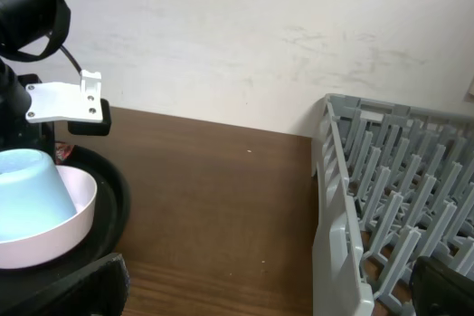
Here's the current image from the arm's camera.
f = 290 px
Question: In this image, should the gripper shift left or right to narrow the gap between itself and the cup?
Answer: Left.

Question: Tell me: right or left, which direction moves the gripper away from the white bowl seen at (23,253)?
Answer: Right.

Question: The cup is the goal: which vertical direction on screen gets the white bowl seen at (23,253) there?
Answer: Up.

